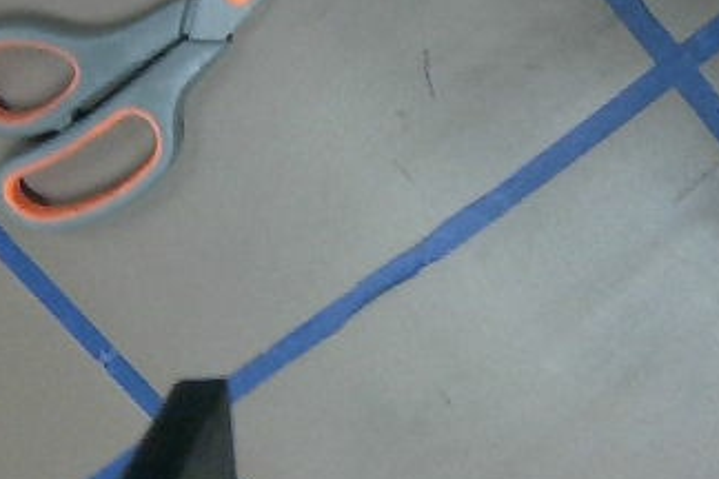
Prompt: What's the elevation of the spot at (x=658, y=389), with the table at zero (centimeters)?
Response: 0 cm

